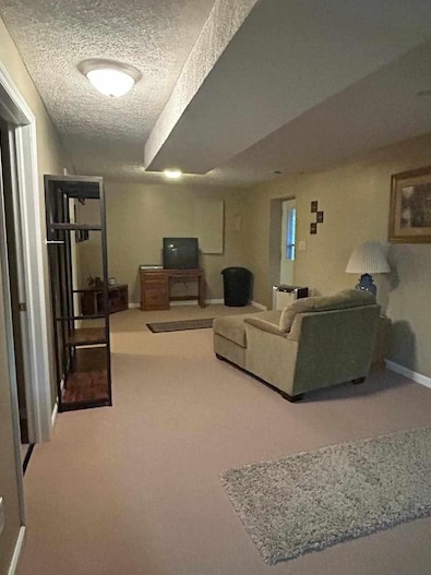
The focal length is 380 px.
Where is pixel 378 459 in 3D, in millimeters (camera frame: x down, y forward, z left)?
(1038, 2213, -983)

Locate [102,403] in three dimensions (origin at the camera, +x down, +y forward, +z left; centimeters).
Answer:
(92, 306, 89)

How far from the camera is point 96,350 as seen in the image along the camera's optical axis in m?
4.54

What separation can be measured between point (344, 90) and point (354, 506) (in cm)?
230

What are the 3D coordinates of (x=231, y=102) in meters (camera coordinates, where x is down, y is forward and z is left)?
(-1.10, 2.27, -0.11)

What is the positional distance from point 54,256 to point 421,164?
133 inches

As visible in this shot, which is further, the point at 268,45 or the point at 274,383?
the point at 274,383

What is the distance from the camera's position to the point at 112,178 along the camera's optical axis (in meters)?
6.44

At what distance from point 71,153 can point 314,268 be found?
11.0 ft

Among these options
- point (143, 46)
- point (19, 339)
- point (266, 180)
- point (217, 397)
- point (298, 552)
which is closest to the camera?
point (298, 552)

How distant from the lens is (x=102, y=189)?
2.80 meters

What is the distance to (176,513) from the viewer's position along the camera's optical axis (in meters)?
1.87

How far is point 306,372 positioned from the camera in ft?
10.0

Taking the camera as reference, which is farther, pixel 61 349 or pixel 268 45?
pixel 61 349

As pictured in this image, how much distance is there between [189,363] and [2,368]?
2.59 m

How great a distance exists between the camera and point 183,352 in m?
4.42

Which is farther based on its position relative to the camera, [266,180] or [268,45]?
[266,180]

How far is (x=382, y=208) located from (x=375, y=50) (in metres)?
2.51

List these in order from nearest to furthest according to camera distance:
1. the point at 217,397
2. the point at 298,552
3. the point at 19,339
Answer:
the point at 298,552 < the point at 19,339 < the point at 217,397

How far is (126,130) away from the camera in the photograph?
11.7ft

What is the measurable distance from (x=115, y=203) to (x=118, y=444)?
17.2 feet

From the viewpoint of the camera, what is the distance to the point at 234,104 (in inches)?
91.1

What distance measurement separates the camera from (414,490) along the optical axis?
1947 millimetres
